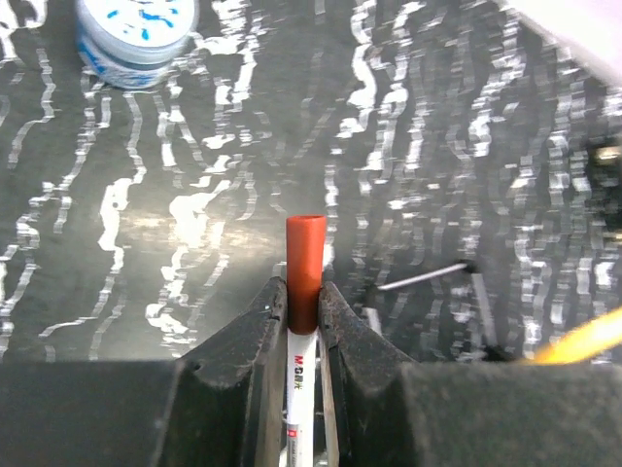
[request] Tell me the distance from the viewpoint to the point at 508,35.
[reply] 52.2 centimetres
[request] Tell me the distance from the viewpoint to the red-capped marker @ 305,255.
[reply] 13.2 centimetres
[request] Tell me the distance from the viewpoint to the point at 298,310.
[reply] 13.9 centimetres
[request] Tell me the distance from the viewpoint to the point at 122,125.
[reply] 29.8 centimetres
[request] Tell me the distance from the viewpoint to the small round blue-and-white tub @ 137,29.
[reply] 23.9 centimetres
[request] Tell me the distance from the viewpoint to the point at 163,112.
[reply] 31.2 centimetres
